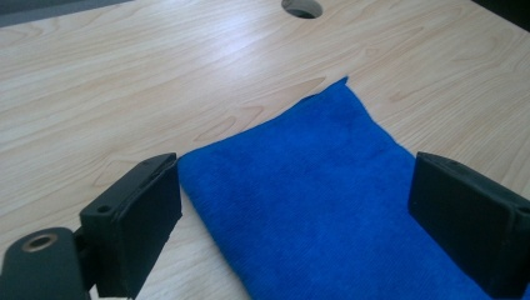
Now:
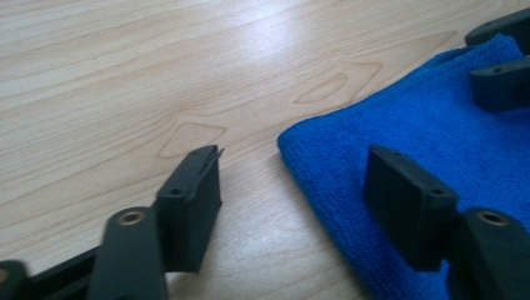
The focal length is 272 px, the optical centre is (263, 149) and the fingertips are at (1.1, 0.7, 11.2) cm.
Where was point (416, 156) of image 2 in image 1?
[271, 174]
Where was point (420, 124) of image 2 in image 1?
[279, 150]
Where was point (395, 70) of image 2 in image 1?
[273, 111]
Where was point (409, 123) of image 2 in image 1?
[271, 149]
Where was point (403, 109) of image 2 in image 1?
[268, 139]
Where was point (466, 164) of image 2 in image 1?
[305, 177]
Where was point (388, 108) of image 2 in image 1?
[257, 138]
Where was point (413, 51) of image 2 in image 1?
[289, 95]
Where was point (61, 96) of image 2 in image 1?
[21, 147]
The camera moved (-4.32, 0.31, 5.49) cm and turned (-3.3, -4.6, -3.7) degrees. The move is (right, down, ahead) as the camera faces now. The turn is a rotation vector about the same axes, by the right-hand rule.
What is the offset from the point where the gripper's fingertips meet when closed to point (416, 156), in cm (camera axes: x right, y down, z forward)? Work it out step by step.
Match in image 1: (271, 174)
Lens distortion: small
Without the rotation = (271, 174) rotated by (3.3, 4.6, 3.7) degrees = (292, 160)
Disparity in x = 292 - 416 = -124 px
Pixels from centre = 292 - 263 = 29 px
Depth = (focal length * move right - pixels from centre * move ahead) / disparity = (272 * (-4.32) - 29 * 5.49) / (-124) = (-1175.04 - 159.21) / (-124) = -1334.25 / (-124) = 10.8 cm
Right of the camera = (x - centre x) * depth / focal length = (416 - 263) * 10.8 / 272 = 6.1 cm
Down from the camera = (y - centre y) * depth / focal length = (156 - 149) * 10.8 / 272 = 0.3 cm
Offset = (right, down, depth) - fingertips = (6.1, 0.3, 10.8) - (1.1, 0.7, 11.2) = (5.0, -0.4, -0.4) cm
Between the fingers? no
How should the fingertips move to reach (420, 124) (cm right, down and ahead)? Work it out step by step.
Match in image 1: (279, 150)
Lens distortion: small
Without the rotation = (279, 150) rotated by (3.3, 4.6, 3.7) degrees = (302, 136)
Disparity in x = 302 - 420 = -118 px
Pixels from centre = 302 - 263 = 39 px
Depth = (focal length * move right - pixels from centre * move ahead) / disparity = (272 * (-4.32) - 39 * 5.49) / (-118) = (-1175.04 - 214.11) / (-118) = -1389.15 / (-118) = 11.8 cm
Right of the camera = (x - centre x) * depth / focal length = (420 - 263) * 11.8 / 272 = 6.8 cm
Down from the camera = (y - centre y) * depth / focal length = (124 - 149) * 11.8 / 272 = -1.1 cm
Offset = (right, down, depth) - fingertips = (6.8, -1.1, 11.8) - (1.1, 0.7, 11.2) = (5.7, -1.8, 0.6) cm
Between the fingers? no
